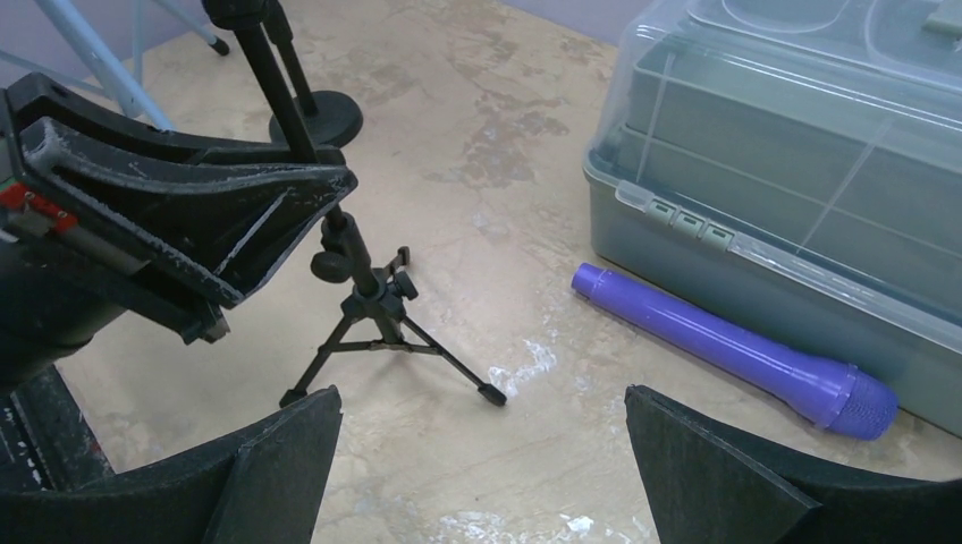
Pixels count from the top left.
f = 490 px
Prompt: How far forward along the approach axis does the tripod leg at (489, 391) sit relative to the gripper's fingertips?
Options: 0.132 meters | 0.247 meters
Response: 0.132 meters

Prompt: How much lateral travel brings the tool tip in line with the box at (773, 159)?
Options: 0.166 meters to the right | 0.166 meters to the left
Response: 0.166 meters to the right

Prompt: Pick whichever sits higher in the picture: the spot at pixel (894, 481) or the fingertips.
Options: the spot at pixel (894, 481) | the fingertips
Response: the fingertips

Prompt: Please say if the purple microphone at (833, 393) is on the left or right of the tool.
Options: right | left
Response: right

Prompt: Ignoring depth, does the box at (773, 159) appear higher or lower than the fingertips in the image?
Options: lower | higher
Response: higher

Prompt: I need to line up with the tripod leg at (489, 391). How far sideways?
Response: 0.004 meters to the right.

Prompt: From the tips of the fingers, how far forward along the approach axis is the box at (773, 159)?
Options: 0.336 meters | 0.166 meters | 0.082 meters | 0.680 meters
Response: 0.166 meters

